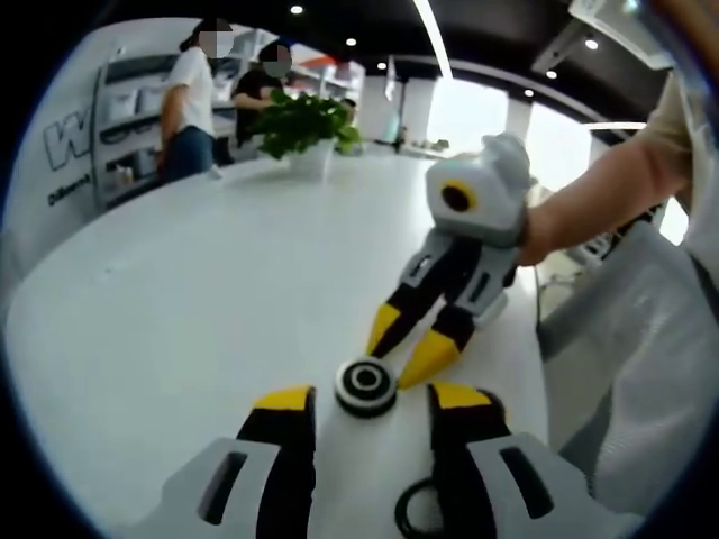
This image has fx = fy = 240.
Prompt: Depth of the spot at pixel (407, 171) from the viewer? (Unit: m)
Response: approx. 1.01 m

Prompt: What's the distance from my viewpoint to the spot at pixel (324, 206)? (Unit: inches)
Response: approx. 19 in

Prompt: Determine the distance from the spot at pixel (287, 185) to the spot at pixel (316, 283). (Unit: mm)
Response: approx. 469 mm

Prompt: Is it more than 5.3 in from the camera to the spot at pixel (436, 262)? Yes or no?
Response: yes

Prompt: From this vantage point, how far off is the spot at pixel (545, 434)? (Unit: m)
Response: approx. 0.12 m

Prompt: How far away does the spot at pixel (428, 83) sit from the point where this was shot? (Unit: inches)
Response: approx. 144 in

